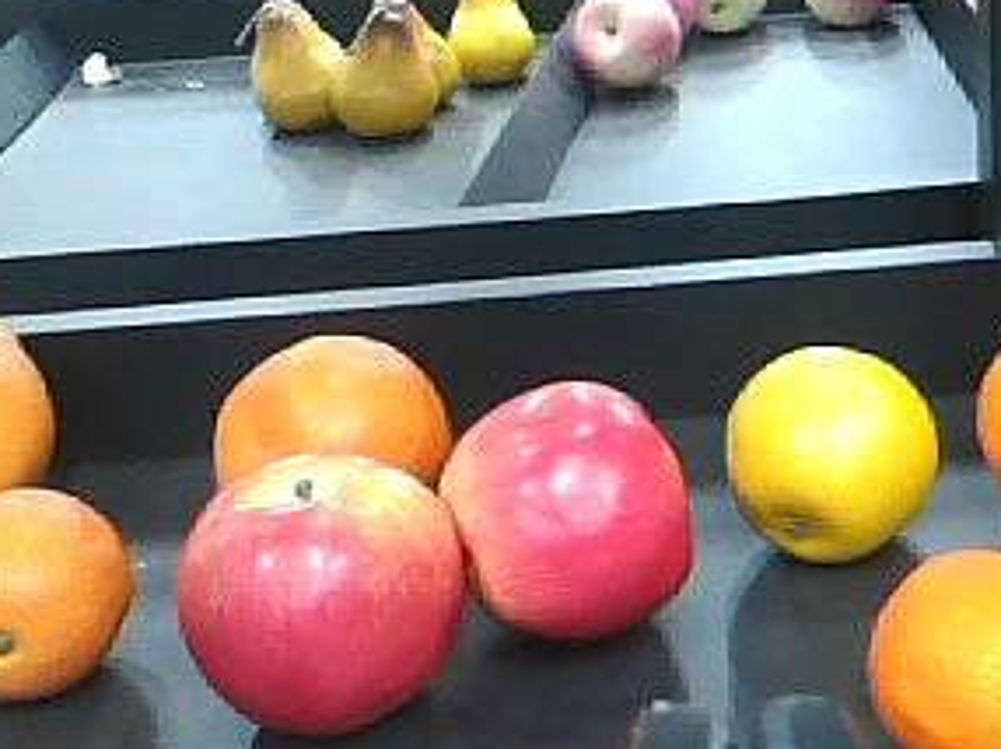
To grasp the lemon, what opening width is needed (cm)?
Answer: 8.1 cm
